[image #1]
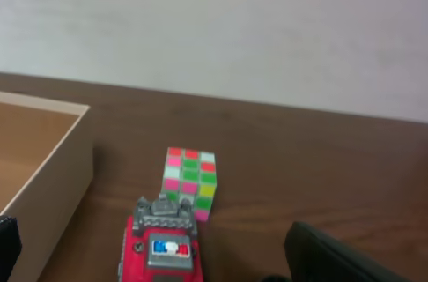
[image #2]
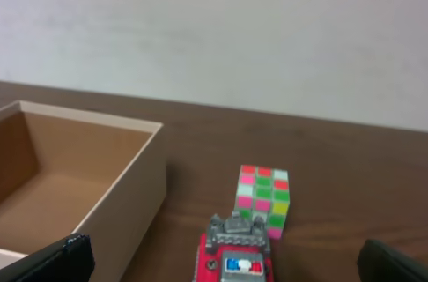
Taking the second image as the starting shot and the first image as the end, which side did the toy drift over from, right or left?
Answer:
right
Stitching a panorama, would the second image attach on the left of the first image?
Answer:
yes
